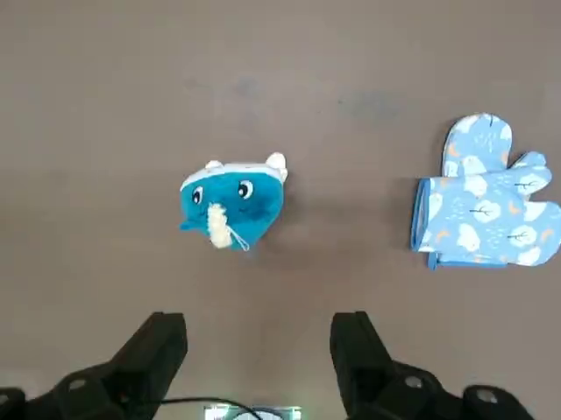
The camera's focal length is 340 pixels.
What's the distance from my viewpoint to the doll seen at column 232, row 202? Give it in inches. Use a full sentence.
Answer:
From the lens, the doll seen at column 232, row 202 is about 16.1 inches away.
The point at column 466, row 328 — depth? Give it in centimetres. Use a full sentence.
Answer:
The distance from the camera to the point at column 466, row 328 is 64.9 centimetres.
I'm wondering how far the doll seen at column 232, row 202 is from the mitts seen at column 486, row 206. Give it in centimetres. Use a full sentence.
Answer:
The distance from the mitts seen at column 486, row 206 to the doll seen at column 232, row 202 is 42.5 centimetres.
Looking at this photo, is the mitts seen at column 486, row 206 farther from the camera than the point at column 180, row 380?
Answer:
No.
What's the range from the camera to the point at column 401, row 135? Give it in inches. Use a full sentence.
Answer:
The depth of the point at column 401, row 135 is 22.3 inches.
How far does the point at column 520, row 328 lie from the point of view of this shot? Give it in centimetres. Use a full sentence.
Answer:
The range from the camera to the point at column 520, row 328 is 64.8 centimetres.
